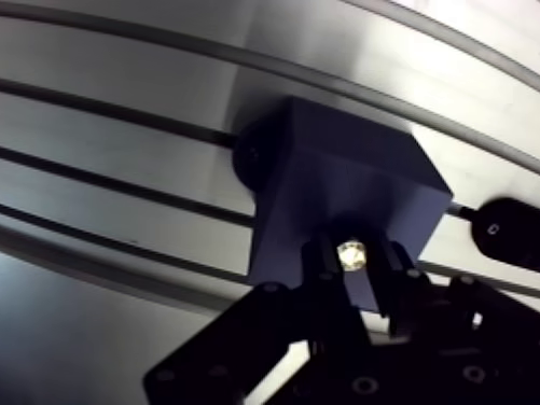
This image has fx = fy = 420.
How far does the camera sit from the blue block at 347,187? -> ~16.9 centimeters.
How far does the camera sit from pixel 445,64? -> ~20.4 centimeters.
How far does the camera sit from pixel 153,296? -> ~29.0 centimeters.
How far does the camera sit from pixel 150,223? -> ~26.7 centimeters.
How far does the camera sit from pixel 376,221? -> ~17.6 centimeters.
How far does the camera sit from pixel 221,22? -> ~19.9 centimeters.
